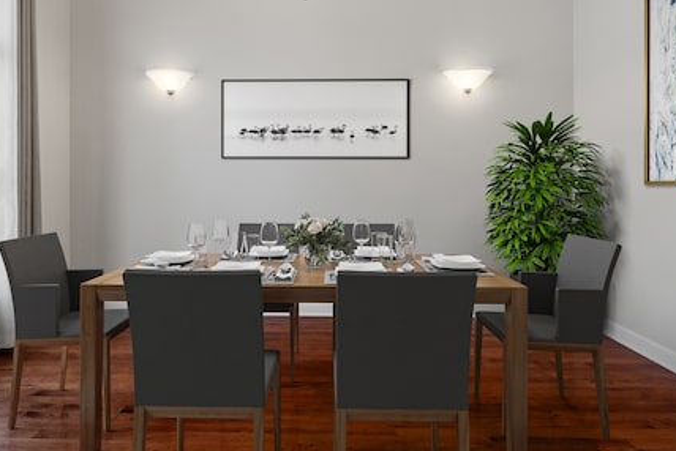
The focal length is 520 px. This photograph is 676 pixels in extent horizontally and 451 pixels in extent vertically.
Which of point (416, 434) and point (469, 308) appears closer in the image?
point (469, 308)

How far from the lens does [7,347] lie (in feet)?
11.4

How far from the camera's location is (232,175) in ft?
14.0

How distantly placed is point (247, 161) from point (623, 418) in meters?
3.06

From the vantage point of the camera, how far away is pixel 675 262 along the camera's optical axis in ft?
10.7

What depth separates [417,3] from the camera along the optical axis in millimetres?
4175

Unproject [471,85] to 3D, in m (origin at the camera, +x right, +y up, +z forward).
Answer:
(1.08, 1.14, 4.16)

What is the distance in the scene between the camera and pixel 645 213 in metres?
3.51

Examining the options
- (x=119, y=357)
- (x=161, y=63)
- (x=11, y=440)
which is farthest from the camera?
(x=161, y=63)

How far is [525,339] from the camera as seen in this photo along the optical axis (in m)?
2.14

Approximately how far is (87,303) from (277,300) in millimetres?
769

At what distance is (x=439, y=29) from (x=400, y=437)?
125 inches

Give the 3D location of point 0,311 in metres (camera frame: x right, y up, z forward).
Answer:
(-2.23, -0.56, 3.38)

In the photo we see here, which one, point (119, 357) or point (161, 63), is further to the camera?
point (161, 63)

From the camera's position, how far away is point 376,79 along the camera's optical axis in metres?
4.20

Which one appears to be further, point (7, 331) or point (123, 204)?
point (123, 204)

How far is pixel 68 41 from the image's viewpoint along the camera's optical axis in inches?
163

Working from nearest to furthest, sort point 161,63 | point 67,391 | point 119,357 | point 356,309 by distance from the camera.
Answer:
point 356,309
point 67,391
point 119,357
point 161,63

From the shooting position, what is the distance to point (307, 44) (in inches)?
164

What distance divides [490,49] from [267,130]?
196cm

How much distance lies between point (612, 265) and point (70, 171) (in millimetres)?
3991

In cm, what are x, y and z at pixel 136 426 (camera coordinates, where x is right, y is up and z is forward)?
(-67, -66, 174)

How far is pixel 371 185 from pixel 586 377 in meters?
2.04
